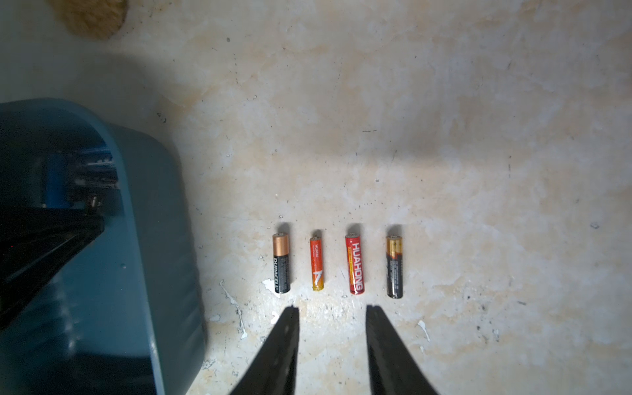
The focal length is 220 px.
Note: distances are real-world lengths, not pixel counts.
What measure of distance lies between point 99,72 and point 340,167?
233 millimetres

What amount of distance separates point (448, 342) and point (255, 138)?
0.246 meters

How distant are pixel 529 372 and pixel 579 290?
0.082 m

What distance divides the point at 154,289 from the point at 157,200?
5.7 cm

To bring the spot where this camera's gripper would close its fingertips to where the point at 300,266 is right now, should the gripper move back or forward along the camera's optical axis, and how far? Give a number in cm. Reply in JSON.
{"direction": "forward", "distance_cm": 11.0}

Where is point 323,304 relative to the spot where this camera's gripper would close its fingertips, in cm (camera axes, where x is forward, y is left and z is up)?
(11.1, 0.3, -4.5)

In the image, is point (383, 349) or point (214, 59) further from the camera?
point (214, 59)

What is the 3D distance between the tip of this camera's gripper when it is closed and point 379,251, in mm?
116

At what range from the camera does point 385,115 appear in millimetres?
192

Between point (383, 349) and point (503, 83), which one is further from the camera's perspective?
point (503, 83)

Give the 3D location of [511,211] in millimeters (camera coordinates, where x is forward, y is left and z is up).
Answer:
(193, -165, -14)

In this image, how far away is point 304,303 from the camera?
20.6 cm

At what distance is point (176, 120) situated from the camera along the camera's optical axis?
0.657ft

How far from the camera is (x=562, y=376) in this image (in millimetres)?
200

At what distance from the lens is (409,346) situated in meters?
0.204

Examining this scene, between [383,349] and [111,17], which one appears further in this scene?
[111,17]

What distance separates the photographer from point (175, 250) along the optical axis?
0.175 meters

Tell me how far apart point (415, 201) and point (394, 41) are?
12.9cm

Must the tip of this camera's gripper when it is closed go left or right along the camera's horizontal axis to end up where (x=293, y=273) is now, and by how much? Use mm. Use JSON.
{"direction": "left", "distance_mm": 30}

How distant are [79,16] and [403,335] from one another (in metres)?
0.365

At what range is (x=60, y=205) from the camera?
0.637ft

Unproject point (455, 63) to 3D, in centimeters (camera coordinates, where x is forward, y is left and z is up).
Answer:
(18.7, -11.3, 10.3)

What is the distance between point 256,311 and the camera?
8.24 inches

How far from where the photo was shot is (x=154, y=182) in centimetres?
16.1

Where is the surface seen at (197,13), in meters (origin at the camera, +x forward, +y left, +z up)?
(0.193, 0.108, 0.147)
